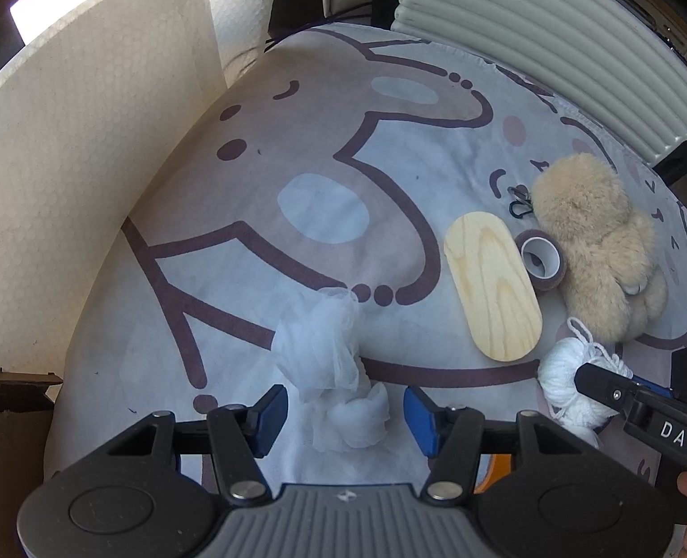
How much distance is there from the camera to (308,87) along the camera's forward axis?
0.271m

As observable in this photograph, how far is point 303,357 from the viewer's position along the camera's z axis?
147 mm

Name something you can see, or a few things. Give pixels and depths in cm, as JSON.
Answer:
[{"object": "cartoon-print cloth", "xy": [266, 176], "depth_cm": 22.8}]

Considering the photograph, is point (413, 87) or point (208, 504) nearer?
point (208, 504)

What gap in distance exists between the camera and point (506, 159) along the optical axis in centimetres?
26.0

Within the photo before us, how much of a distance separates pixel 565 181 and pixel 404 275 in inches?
5.27

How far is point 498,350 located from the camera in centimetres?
16.9

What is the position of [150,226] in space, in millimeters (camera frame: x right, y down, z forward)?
(-142, -42, 217)

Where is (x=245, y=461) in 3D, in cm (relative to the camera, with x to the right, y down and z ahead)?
(-2.3, 4.2, 6.7)

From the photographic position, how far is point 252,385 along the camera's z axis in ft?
0.575

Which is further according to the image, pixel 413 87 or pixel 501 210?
pixel 413 87

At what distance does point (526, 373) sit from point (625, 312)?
0.085m

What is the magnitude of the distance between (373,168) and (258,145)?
0.090m

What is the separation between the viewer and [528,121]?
0.938 feet

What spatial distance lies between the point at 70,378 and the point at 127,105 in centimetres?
19.7

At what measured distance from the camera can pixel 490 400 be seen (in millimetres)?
180

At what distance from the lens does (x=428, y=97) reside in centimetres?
28.0

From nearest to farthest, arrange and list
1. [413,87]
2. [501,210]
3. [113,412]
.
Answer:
[113,412] → [501,210] → [413,87]
